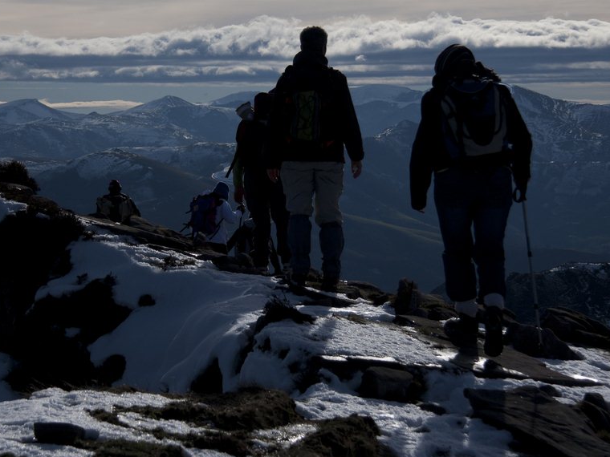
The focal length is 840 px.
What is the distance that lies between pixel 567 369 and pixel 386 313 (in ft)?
9.87

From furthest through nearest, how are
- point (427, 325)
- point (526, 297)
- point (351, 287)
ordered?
point (526, 297), point (351, 287), point (427, 325)

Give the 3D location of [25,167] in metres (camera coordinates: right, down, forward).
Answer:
(-8.49, -1.84, 25.05)

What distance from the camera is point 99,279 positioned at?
1685 centimetres

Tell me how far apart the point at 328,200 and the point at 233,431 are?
646 cm

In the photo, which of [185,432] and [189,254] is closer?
[185,432]

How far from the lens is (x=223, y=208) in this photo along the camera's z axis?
2294cm

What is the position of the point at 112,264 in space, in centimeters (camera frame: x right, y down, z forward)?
(-398, 76, 1719)

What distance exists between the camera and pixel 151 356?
14239 millimetres

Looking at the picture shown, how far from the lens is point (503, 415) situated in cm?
910

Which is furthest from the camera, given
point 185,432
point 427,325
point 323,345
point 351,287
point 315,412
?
point 351,287

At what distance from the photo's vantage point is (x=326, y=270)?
15.0 metres

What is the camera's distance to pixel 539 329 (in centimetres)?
1317

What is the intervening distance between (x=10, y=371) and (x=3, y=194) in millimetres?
5210

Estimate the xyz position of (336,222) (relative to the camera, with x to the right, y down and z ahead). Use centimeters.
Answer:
(53, -10, 1428)

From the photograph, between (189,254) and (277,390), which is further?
(189,254)

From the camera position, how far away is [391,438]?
333 inches

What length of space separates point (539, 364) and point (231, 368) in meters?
4.32

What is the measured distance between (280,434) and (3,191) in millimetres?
15035

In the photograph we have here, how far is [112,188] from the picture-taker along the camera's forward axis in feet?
82.7

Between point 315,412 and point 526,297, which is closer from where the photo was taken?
point 315,412

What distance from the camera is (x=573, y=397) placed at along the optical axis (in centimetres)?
1033

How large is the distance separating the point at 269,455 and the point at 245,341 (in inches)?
180
